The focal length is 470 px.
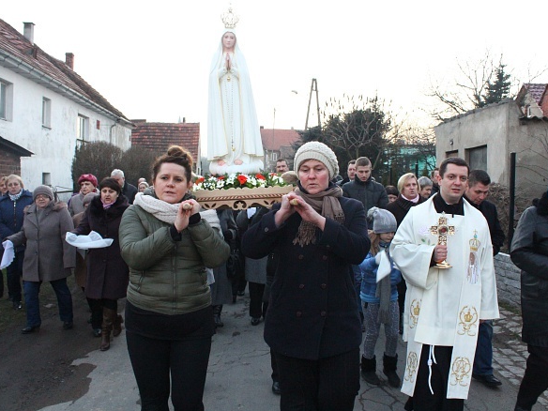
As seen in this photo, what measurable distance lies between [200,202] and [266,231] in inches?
50.0

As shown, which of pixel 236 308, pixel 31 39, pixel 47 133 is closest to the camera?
pixel 236 308

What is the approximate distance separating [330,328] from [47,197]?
16.2 feet

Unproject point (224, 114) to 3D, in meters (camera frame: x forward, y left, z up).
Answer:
(5.73, 0.60, 1.11)

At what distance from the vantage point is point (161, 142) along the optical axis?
30.0m

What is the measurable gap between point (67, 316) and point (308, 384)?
4.69 m

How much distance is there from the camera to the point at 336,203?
2.74m

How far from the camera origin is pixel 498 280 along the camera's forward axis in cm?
761

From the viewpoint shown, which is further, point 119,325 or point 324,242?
point 119,325

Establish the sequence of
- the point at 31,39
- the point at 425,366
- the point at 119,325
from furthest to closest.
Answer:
the point at 31,39
the point at 119,325
the point at 425,366

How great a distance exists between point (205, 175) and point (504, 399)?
3383 mm

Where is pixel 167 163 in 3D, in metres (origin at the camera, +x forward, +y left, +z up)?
(3.12, 0.71, 0.28)

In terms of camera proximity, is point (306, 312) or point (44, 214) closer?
point (306, 312)

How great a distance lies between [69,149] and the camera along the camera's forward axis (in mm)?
19032

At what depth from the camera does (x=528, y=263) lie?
3634 millimetres

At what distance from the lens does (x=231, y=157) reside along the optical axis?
5.77 meters

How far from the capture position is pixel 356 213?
2.83m

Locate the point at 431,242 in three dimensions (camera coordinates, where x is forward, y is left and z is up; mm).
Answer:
(3416, -1144, -269)

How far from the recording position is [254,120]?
5837 millimetres

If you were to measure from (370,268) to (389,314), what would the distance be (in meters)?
0.47

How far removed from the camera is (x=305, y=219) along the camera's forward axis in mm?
2552

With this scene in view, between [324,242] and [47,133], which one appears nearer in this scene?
[324,242]

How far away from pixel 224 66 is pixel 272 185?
7.79 ft
